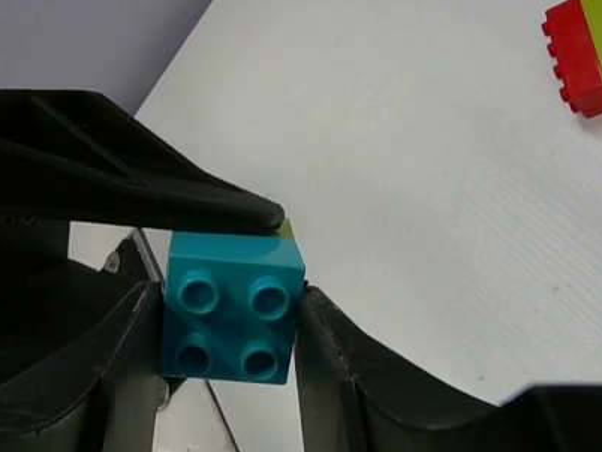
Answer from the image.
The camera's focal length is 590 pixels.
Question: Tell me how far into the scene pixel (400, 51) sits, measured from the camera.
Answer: 18.6 in.

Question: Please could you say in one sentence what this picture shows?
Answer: A black gripper holds a teal studded toy brick over a pale surface, with a red brick partly visible in the top right corner.

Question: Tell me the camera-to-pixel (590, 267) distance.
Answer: 13.6 in.

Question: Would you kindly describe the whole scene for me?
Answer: Black gripper fingers are holding a teal toy brick with four round studs facing the camera, and a bit of yellow shows behind it. Below is a pale, mostly bare surface. At the top right edge, part of a red brick with studs sits next to something yellow-green.

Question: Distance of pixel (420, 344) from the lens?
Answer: 15.7 in.

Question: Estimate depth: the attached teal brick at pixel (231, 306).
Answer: 5.3 in.

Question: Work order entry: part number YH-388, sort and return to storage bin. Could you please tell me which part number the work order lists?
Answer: YH-388

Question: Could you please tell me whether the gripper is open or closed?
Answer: Closed on a teal brick

